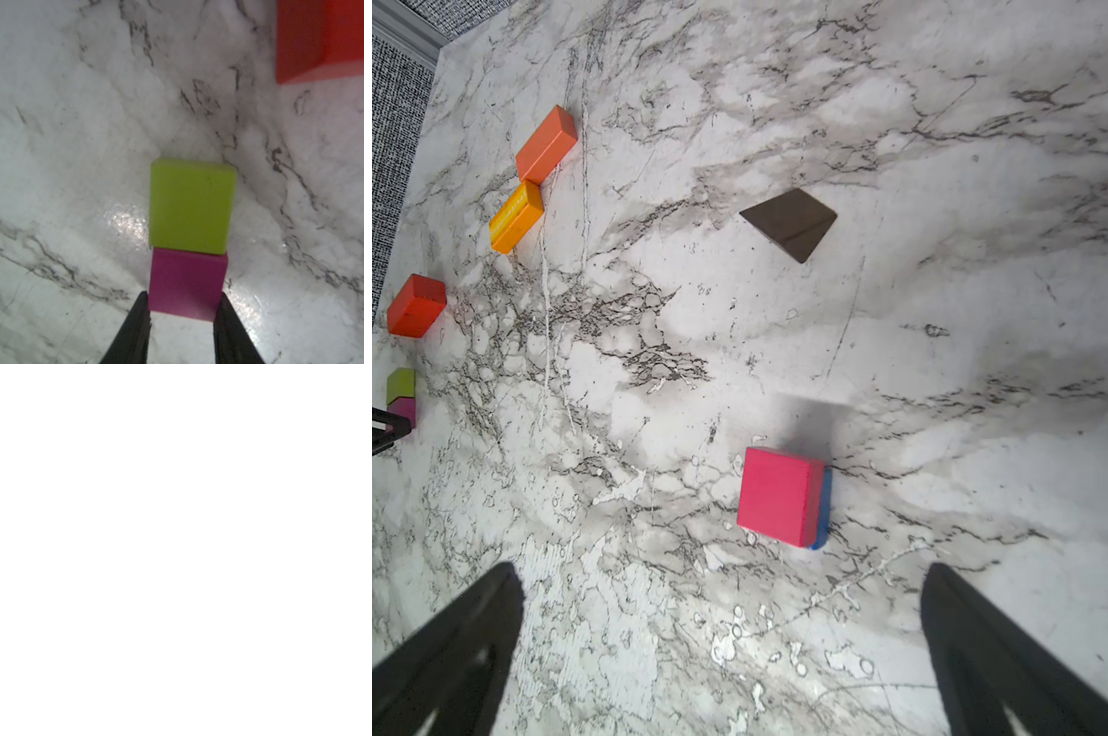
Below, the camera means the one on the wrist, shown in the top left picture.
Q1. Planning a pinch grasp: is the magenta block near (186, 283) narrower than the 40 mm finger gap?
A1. yes

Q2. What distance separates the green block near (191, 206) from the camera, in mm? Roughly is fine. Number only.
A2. 74

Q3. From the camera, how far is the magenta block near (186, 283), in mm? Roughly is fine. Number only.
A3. 82

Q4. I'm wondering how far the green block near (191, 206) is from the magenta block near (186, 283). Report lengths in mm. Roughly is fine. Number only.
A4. 31

